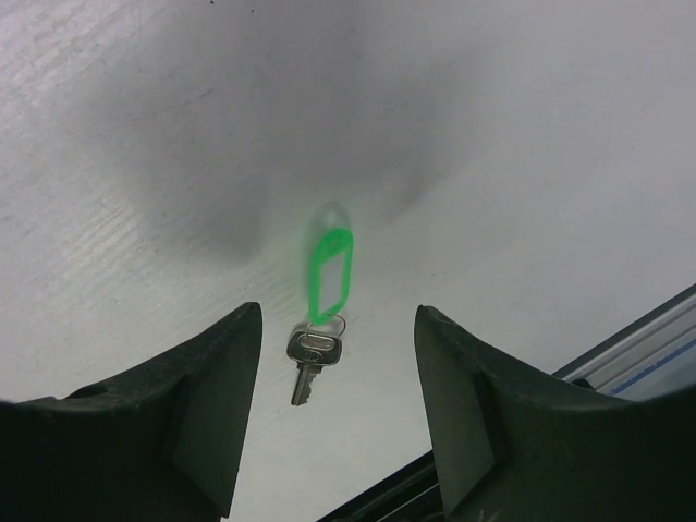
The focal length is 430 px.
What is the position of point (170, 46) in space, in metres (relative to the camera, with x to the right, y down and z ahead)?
(-0.049, -0.060, 0.117)

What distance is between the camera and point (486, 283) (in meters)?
0.216

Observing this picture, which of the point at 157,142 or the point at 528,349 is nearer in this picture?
the point at 157,142

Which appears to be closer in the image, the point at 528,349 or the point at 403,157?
the point at 403,157

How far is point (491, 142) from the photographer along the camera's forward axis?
17.0 centimetres

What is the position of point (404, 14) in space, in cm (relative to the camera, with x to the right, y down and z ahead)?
(1.8, -7.7, 13.3)

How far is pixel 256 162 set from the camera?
144 millimetres

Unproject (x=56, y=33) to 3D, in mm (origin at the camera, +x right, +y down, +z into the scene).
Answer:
(-75, -58, 108)

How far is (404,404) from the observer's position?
9.93 inches

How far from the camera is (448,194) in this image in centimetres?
17.7

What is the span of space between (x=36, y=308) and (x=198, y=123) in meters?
0.086

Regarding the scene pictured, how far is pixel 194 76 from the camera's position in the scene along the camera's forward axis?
12.4cm

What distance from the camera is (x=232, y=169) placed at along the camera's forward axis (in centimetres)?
14.2

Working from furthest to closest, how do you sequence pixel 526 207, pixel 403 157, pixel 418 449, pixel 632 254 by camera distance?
pixel 418 449
pixel 632 254
pixel 526 207
pixel 403 157

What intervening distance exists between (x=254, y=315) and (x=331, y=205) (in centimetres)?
5.1

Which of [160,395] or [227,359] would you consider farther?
[227,359]

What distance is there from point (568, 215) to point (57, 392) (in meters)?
0.238

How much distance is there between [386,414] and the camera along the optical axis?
0.252m

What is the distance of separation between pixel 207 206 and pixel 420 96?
83 mm

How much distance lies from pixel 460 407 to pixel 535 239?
140 millimetres

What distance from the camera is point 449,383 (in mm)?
103

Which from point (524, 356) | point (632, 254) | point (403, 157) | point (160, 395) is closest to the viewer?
point (160, 395)

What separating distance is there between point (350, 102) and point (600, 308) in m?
0.215
